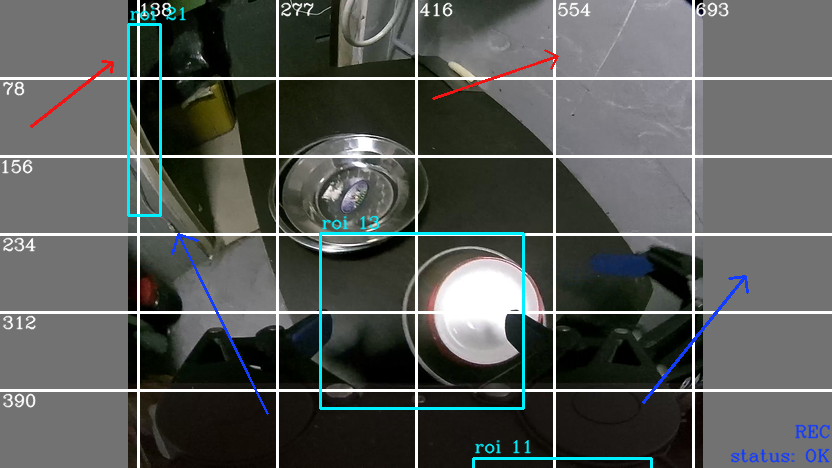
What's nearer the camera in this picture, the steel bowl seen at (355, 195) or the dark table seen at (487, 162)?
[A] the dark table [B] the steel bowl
B
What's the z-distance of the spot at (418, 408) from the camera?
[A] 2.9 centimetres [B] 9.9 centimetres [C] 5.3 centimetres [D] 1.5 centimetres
C
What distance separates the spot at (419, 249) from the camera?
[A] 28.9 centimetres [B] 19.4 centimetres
A
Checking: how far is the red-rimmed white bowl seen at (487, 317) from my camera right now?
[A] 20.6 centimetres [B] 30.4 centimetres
A
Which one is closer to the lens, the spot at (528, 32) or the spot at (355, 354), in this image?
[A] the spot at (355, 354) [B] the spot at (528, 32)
A
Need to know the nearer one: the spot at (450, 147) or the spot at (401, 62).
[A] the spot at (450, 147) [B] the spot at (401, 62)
A
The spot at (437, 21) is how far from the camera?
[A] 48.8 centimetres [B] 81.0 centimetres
A
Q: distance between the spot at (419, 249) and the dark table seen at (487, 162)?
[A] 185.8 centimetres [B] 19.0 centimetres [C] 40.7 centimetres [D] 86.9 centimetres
B
